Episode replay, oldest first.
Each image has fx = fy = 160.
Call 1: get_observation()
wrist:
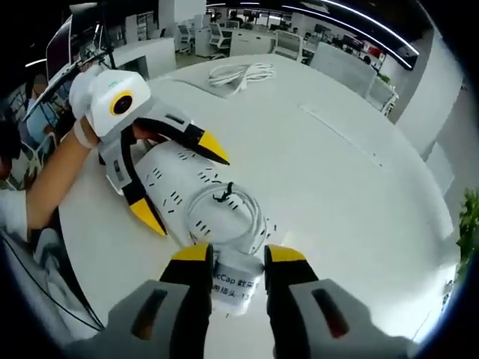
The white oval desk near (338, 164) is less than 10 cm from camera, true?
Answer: no
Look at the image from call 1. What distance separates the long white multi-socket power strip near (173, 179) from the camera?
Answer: Roughly 17.6 cm from the viewpoint.
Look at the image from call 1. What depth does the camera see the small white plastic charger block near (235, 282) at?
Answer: I'd say 9.4 cm.
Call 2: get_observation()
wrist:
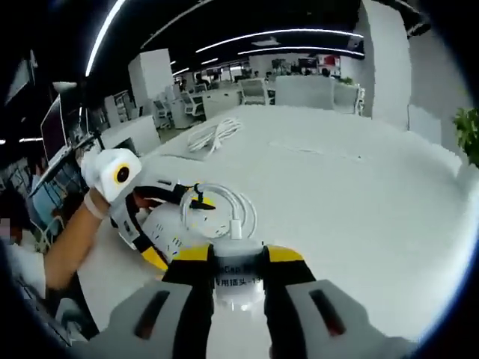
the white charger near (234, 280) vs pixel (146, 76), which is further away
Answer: It's pixel (146, 76).
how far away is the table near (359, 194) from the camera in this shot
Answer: It's roughly 23.1 cm from the lens.
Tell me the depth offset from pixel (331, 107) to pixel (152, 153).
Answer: I'd say -32.1 cm.
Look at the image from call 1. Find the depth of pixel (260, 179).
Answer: Maybe 21.9 cm.
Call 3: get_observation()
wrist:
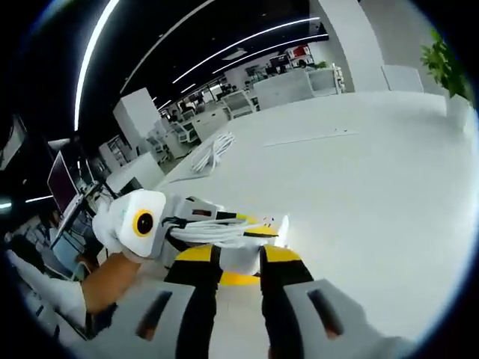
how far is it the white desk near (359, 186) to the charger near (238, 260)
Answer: roughly 21.9 cm
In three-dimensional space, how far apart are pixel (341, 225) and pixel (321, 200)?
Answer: Looks like 5.9 cm.
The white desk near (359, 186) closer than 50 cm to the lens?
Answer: yes
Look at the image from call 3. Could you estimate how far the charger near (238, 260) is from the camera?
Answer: Roughly 15.3 cm.
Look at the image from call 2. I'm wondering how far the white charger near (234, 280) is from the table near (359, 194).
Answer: It comes to 26.9 cm.
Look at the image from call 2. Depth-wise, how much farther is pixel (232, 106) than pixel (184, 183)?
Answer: Looks like 224.5 cm.
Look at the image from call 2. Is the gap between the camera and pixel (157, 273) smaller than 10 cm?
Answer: no
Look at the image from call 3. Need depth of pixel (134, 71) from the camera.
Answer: It's 258.1 cm away.
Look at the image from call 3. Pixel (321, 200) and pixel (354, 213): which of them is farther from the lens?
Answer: I think pixel (321, 200).
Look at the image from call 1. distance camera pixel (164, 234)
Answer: Close to 15.3 cm.
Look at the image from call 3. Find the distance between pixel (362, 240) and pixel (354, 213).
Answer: 4.8 cm or so.
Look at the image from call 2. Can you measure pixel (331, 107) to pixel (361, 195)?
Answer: 94.4 cm or so.
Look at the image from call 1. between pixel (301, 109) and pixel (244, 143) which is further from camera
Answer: Pixel (301, 109) lies farther out.
